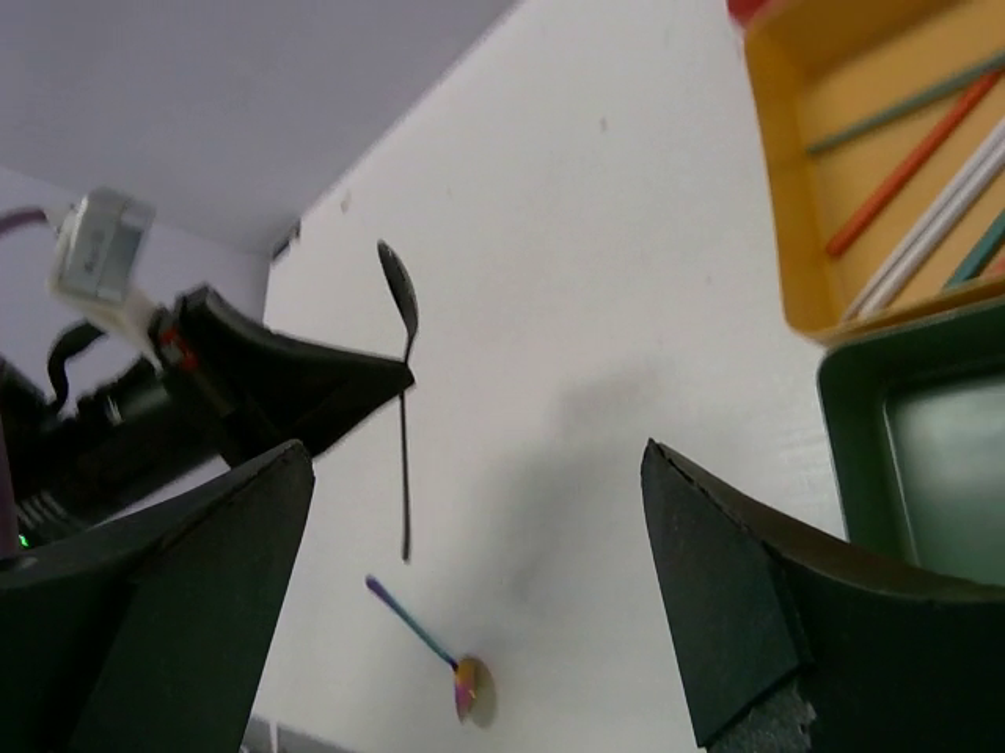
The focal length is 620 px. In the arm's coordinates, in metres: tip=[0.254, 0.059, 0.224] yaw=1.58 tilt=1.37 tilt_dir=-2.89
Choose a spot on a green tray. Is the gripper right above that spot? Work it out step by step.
Green tray: at (913, 396)
Going straight down, the gripper lands at: (852, 535)
Error right in the image ≈ 0.039 m
Error up in the image ≈ 0.058 m
Image right, in the arm's axes = (cos(yaw), sin(yaw)) = (cos(1.58), sin(1.58)) = (-0.009, 1.000)
Image up, in the arm's axes = (-sin(yaw), cos(yaw)) = (-1.000, -0.009)
Move = error right * image right + error up * image up = 0.039 * (-0.009, 1.000) + 0.058 * (-1.000, -0.009) = (-0.058, 0.038) m
Target = tip + move = (0.254, 0.059) + (-0.058, 0.038) = (0.196, 0.097) m
Distance to move = sqrt((-0.058)^2 + 0.038^2) = 0.069 m
Lined up (within 0.02 m)? 0.069 >= 0.02, so no
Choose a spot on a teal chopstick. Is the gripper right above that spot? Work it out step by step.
Teal chopstick: at (961, 79)
Going straight down, the gripper lands at: (852, 535)
Error right in the image ≈ 0.091 m
Error up in the image ≈ 0.200 m
Image right, in the arm's axes = (cos(yaw), sin(yaw)) = (cos(1.58), sin(1.58)) = (-0.009, 1.000)
Image up, in the arm's axes = (-sin(yaw), cos(yaw)) = (-1.000, -0.009)
Move = error right * image right + error up * image up = 0.091 * (-0.009, 1.000) + 0.200 * (-1.000, -0.009) = (-0.201, 0.089) m
Target = tip + move = (0.254, 0.059) + (-0.201, 0.089) = (0.053, 0.148) m
Distance to move = sqrt((-0.201)^2 + 0.089^2) = 0.220 m
Lined up (within 0.02 m)? 0.220 >= 0.02, so no
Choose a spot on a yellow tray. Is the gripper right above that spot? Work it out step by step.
Yellow tray: at (828, 61)
Going straight down, the gripper lands at: (852, 535)
Error right in the image ≈ 0.041 m, after correcting for the viewing angle (in raw pixels, the point is left of the landing spot)
Error up in the image ≈ 0.251 m
Image right, in the arm's axes = (cos(yaw), sin(yaw)) = (cos(1.58), sin(1.58)) = (-0.009, 1.000)
Image up, in the arm's axes = (-sin(yaw), cos(yaw)) = (-1.000, -0.009)
Move = error right * image right + error up * image up = 0.041 * (-0.009, 1.000) + 0.251 * (-1.000, -0.009) = (-0.251, 0.039) m
Target = tip + move = (0.254, 0.059) + (-0.251, 0.039) = (0.003, 0.098) m
Distance to move = sqrt((-0.251)^2 + 0.039^2) = 0.254 m
Lined up (within 0.02 m)? 0.254 >= 0.02, so no
